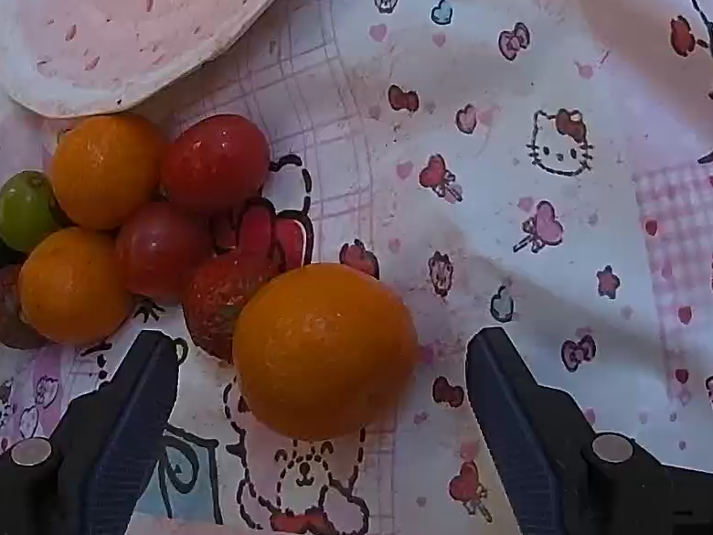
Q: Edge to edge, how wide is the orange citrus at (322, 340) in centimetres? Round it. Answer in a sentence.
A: The width across the orange citrus at (322, 340) works out to 4 cm.
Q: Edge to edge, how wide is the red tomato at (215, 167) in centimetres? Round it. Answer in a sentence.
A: The width across the red tomato at (215, 167) works out to 4 cm.
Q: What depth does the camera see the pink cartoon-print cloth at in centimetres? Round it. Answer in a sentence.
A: The distance from the camera to the pink cartoon-print cloth is 11 cm.
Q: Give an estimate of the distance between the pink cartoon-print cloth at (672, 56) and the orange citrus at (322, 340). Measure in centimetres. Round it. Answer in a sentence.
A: Taking depth into account, the pink cartoon-print cloth at (672, 56) and the orange citrus at (322, 340) are 10 cm apart.
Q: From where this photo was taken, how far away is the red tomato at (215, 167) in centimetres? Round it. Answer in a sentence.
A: The picture puts the red tomato at (215, 167) at a depth of 17 cm.
